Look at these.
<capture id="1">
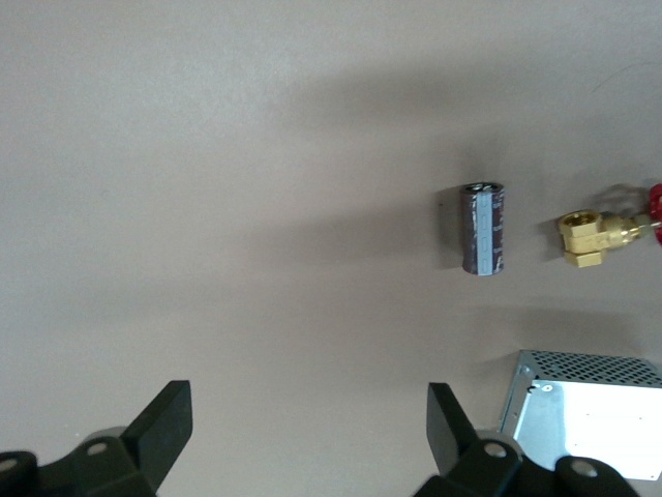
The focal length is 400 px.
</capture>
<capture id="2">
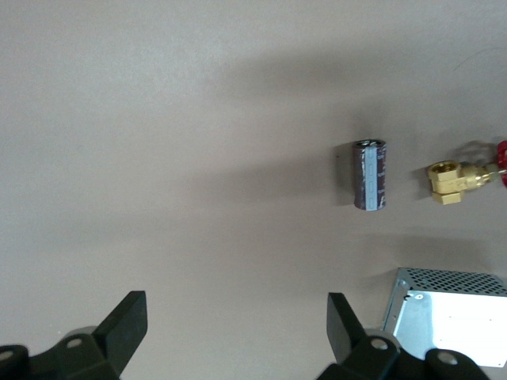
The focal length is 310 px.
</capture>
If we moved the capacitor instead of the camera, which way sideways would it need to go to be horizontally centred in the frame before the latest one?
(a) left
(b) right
(a)
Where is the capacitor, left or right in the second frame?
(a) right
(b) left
(a)
